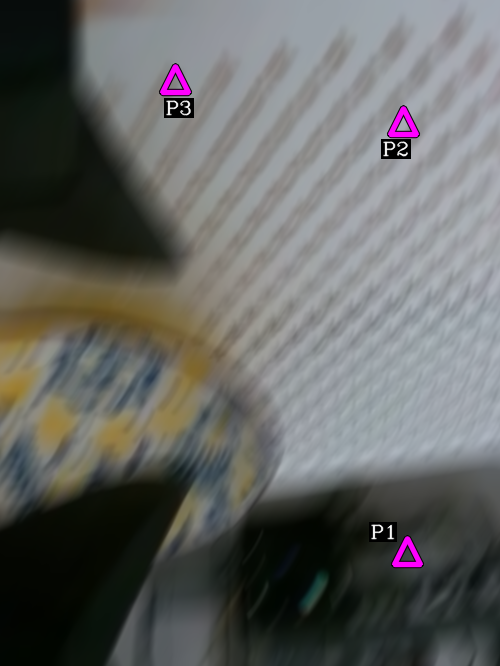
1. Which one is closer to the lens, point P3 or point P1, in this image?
Point P3
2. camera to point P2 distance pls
~0.144 metres
